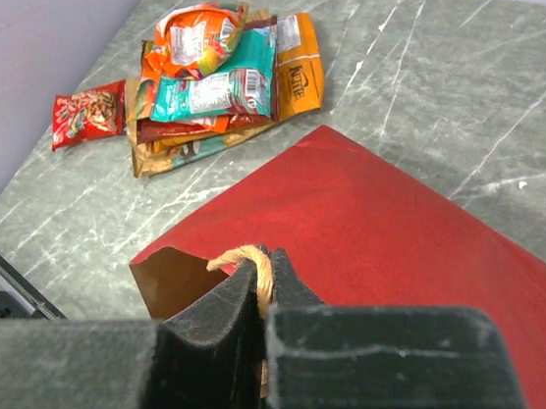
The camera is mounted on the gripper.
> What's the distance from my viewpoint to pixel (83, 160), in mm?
roughly 682 millimetres
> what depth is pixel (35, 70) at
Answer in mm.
roughly 718 millimetres
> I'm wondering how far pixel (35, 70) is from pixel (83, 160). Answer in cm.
roughly 20.4 centimetres
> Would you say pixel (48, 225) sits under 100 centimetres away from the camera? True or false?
true
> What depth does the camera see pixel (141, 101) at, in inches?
roughly 22.6 inches
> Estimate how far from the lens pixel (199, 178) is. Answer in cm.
roughly 58.6 centimetres
